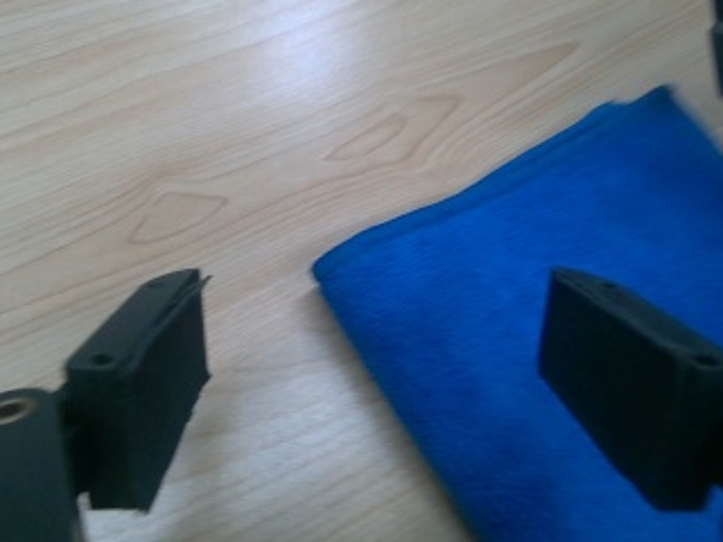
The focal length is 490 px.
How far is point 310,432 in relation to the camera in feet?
0.399

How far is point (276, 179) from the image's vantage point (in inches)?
6.25

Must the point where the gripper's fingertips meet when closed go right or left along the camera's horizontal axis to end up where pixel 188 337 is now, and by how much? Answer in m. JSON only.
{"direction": "left", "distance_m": 0.031}

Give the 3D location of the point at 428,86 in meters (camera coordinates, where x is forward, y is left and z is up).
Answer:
(0.192, -0.025, 0.071)

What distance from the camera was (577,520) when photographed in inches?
4.54

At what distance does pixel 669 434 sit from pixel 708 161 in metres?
0.145

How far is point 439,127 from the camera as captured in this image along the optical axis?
0.182m

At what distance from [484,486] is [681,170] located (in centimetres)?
13.1

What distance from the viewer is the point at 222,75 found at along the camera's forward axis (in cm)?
17.9

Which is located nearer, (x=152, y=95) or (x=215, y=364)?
(x=215, y=364)

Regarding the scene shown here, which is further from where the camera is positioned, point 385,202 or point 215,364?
point 385,202

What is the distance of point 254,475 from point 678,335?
91 mm

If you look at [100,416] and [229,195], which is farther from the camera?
[229,195]

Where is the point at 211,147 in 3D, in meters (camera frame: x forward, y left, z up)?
(0.161, 0.051, 0.041)

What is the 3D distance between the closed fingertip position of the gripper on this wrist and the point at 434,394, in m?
0.030

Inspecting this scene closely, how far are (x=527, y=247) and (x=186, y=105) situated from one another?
0.124 metres

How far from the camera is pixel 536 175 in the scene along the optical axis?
6.63 inches

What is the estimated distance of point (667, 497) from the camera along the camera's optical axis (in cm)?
7.2

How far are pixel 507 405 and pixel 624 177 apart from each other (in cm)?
9.8

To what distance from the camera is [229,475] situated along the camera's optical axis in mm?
114

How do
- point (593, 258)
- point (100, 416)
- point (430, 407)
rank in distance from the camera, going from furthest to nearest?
point (593, 258)
point (430, 407)
point (100, 416)

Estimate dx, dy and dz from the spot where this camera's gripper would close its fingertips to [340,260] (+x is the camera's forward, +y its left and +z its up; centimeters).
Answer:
(1.4, 0.6, 1.0)

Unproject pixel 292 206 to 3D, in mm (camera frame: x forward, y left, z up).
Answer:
(154, 22, 20)

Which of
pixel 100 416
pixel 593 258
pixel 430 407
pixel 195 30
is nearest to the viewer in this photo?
pixel 100 416

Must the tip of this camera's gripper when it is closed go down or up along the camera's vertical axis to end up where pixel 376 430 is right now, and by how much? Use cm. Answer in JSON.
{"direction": "down", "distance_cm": 3.3}

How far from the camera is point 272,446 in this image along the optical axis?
0.119 m

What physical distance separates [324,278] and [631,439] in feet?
0.248
